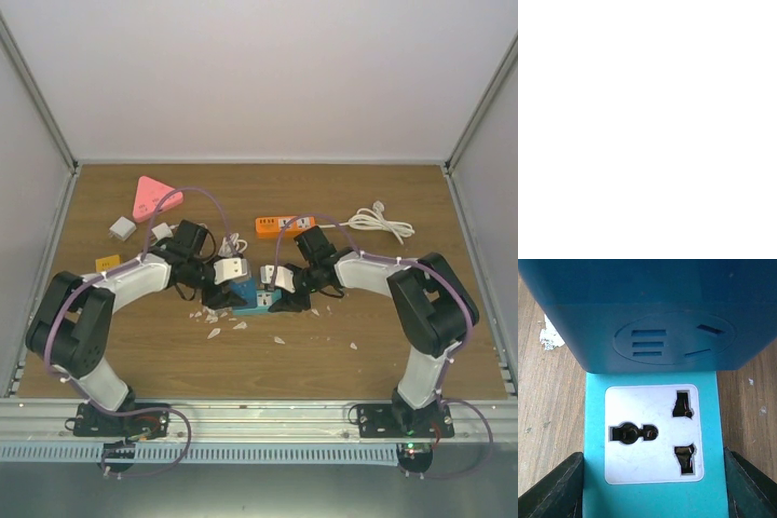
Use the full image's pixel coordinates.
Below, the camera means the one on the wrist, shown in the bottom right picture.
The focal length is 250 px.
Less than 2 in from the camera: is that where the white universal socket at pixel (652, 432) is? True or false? false
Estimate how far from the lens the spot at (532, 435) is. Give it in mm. Roughly 120 mm from the viewpoint.
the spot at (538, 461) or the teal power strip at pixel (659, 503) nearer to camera Should be the teal power strip at pixel (659, 503).
